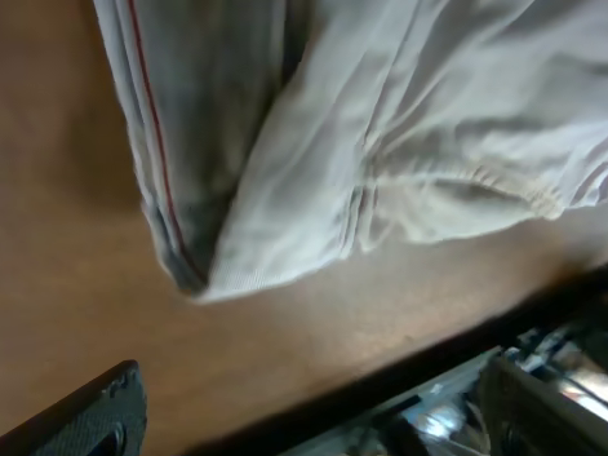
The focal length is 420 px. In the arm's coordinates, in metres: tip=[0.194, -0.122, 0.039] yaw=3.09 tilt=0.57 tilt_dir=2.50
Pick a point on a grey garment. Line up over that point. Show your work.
Grey garment: at (474, 115)
Going straight down, the gripper lands at: (254, 277)
Offset right in the image ~ 0.085 m
Offset up in the image ~ 0.024 m
Image right, in the arm's axes = (cos(yaw), sin(yaw)) = (cos(3.09), sin(3.09)) = (-0.999, 0.052)
Image up, in the arm's axes = (-sin(yaw), cos(yaw)) = (-0.052, -0.999)
Move = offset right * image right + offset up * image up = 0.085 * (-0.999, 0.052) + 0.024 * (-0.052, -0.999) = (-0.086, -0.020) m
New position = tip + move = (0.194, -0.122) + (-0.086, -0.020) = (0.108, -0.142) m
Length of the move = sqrt((-0.086)**2 + (-0.020)**2) = 0.088 m
Lined up already (within 0.02 m)? 0.088 >= 0.02, so no
